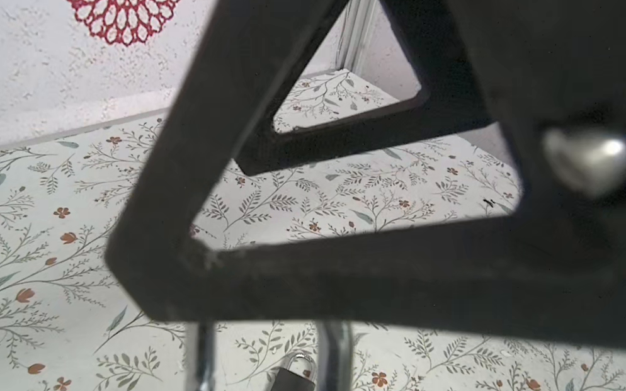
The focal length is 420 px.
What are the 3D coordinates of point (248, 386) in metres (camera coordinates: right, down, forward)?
(-0.055, 0.148, 0.333)

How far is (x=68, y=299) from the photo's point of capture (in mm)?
352

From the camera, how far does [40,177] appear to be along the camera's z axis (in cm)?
46.5

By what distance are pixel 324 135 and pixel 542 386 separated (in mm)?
380

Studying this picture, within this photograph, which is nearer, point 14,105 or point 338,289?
point 338,289

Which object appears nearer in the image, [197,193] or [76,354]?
[197,193]

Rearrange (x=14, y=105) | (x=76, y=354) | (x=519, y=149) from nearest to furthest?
(x=519, y=149) → (x=76, y=354) → (x=14, y=105)

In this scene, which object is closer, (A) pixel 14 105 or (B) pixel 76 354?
(B) pixel 76 354

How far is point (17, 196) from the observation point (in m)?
0.433

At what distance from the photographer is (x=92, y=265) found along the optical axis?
38.7 centimetres

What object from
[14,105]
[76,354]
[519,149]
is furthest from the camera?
[14,105]

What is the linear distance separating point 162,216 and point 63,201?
0.463 meters

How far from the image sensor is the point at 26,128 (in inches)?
21.07

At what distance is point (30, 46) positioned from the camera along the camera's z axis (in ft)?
1.649

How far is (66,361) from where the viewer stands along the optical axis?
0.310 meters

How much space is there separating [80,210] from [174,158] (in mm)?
452

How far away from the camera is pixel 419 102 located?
0.134 metres

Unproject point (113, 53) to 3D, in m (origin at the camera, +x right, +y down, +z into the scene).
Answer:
(-0.287, -0.188, 0.584)

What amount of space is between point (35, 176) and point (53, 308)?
0.192 m

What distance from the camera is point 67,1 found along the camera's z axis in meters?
0.512

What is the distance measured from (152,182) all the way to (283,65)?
0.025 metres

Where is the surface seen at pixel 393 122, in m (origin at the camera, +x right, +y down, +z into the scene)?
(0.023, -0.020, 0.136)

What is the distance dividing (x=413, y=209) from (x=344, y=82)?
13.60 inches
